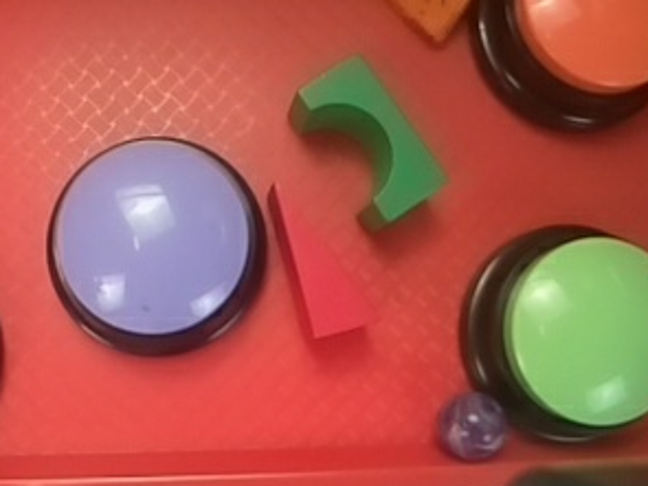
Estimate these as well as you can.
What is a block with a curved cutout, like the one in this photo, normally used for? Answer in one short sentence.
It is a toy block used for building structures such as arches and bridges.

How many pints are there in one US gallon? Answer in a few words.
Eight pints

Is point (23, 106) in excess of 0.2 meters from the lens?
yep

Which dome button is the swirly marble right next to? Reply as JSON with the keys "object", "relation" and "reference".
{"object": "marble", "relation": "next to", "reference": "green dome button"}

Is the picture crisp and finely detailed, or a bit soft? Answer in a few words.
A bit soft

